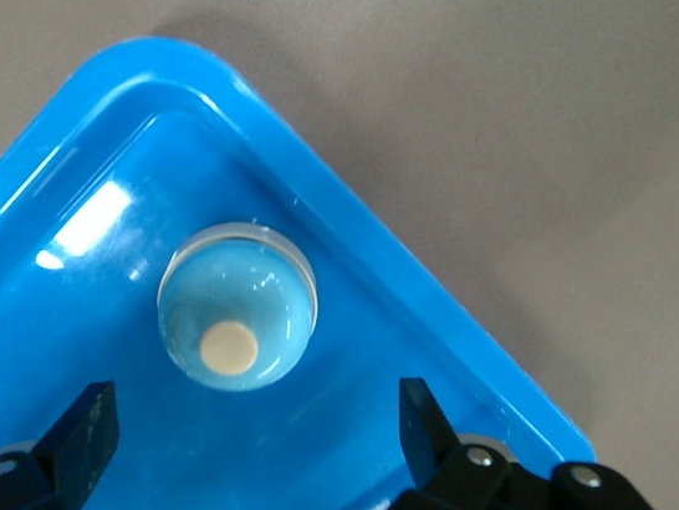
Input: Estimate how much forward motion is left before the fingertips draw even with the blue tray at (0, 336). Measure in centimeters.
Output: 4.5 centimeters.
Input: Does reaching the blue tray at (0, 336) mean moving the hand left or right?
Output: Left.
